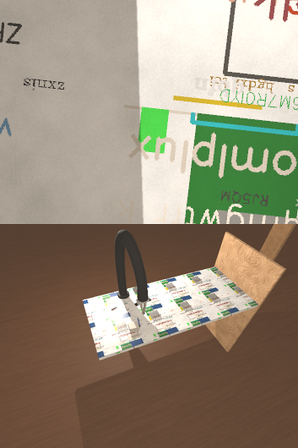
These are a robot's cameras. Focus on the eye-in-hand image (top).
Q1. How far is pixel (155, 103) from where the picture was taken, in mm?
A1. 170 mm

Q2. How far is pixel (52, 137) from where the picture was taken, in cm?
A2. 16.6 cm

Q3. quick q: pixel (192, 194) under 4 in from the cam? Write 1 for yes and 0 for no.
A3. 0

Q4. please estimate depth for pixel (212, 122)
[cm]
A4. 17.1 cm

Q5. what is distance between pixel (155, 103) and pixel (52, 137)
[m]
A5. 0.056 m

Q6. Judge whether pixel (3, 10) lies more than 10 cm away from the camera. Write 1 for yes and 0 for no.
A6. 1

